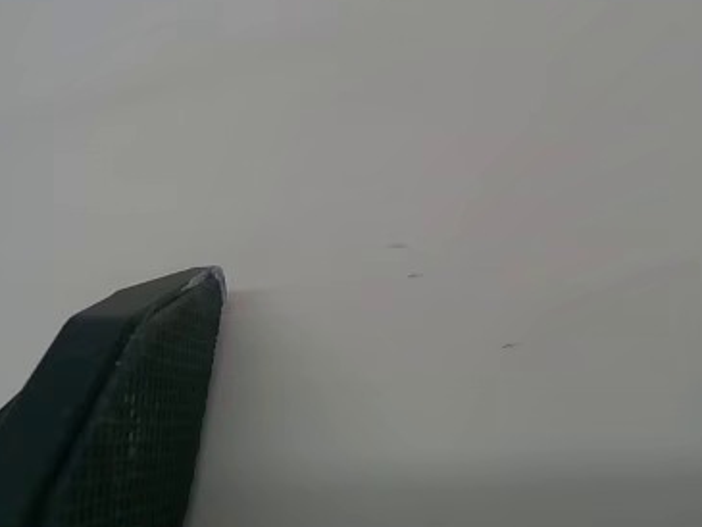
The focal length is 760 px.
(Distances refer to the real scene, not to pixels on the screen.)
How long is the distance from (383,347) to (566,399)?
25 mm

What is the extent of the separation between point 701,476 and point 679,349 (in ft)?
0.056

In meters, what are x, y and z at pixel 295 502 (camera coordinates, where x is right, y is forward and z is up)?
(-0.006, 0.092, -0.028)

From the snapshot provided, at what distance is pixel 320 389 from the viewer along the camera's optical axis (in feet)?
0.328

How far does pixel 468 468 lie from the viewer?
0.301 feet

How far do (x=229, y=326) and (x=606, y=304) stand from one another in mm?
52

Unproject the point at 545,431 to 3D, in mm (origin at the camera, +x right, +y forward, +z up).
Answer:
(24, 93, -21)

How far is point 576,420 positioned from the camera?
94 mm

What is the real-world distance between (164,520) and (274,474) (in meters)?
0.016

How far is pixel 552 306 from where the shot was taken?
10.3cm

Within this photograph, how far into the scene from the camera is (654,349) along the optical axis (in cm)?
9.8

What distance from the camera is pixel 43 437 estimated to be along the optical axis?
0.212 feet

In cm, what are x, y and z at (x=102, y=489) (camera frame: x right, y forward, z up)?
(-2.1, 6.9, -1.9)

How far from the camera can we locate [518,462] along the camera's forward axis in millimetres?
91

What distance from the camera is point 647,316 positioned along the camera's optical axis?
0.331 feet

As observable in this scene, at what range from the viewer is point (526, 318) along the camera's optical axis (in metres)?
0.103
